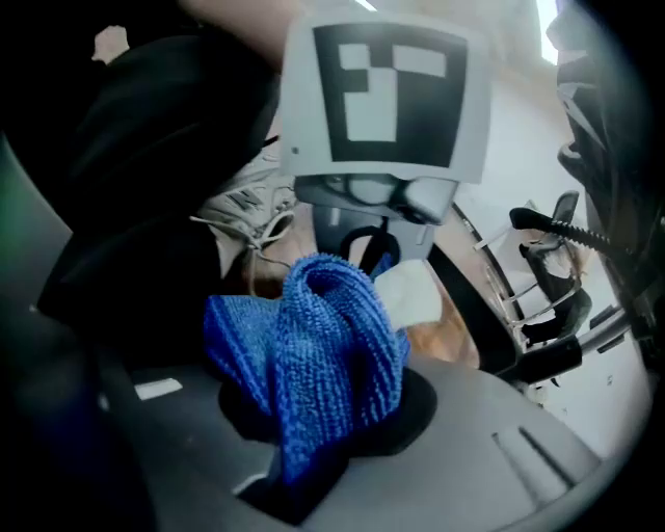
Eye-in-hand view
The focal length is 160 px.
need distance the spot at pixel [330, 336] to the spot at pixel [402, 204]
Measure in inches. Answer: 2.9
So how far away from us is the spot at pixel [460, 358] in this picture? Measure in inches. Answer: 11.6
How far away from the viewer does the spot at pixel [467, 314] sit? Measure in inches. Answer: 8.0
Q: distance between the spot at pixel [271, 179] and the spot at pixel [460, 358]? Measure in inches. Answer: 21.8
